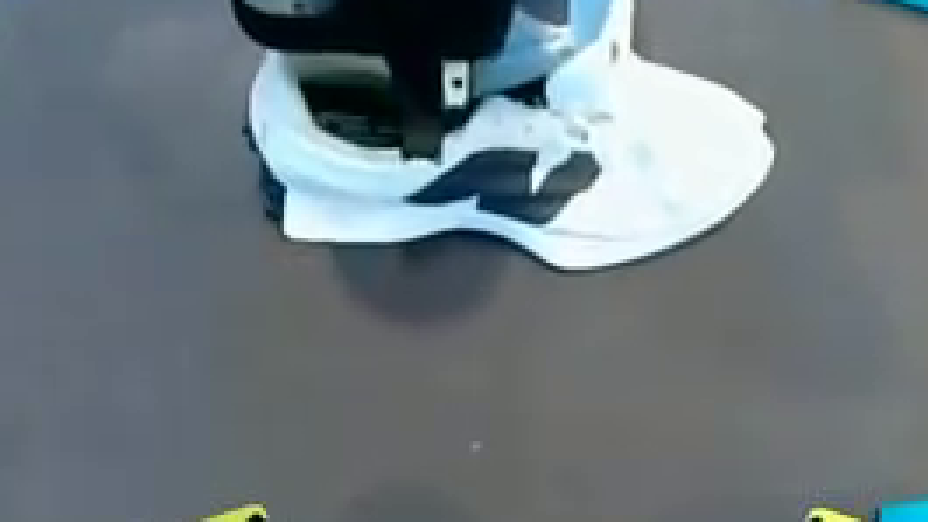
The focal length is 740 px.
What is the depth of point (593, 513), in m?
0.374
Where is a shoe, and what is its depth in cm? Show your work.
Location: (604, 173)
Endpoints: (278, 218), (689, 76)
Size in the image = sqrt((689 - 278)^2 + (218 - 76)^2) = 435 px
True size ≈ 24.4 cm
Depth = focal length * true size / size in the image = 740 * 24.4 / 435 = 41.5 cm
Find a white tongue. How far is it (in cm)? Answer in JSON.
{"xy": [579, 78], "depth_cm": 34.3}
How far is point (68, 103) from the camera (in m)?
0.407
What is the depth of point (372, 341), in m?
0.389
